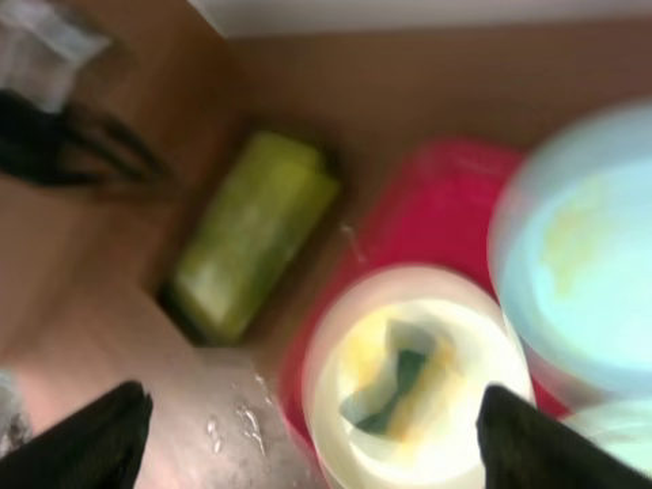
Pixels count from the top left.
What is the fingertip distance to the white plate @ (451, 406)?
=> 28.3 centimetres
